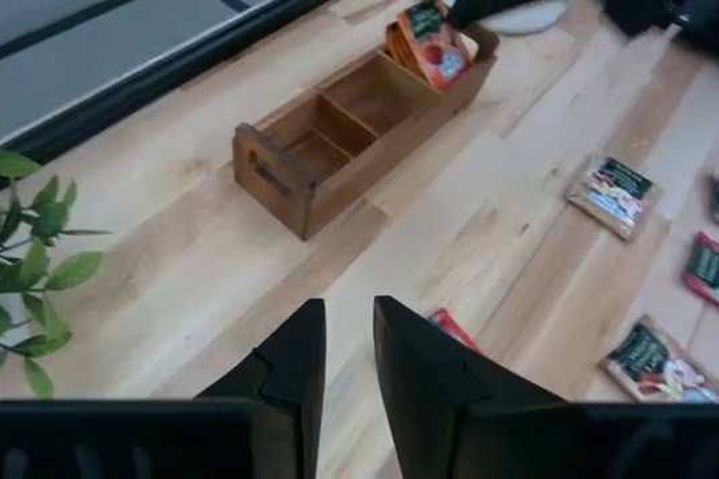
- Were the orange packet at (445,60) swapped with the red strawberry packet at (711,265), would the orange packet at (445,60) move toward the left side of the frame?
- no
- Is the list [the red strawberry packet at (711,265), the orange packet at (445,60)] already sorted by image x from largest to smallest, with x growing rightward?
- yes
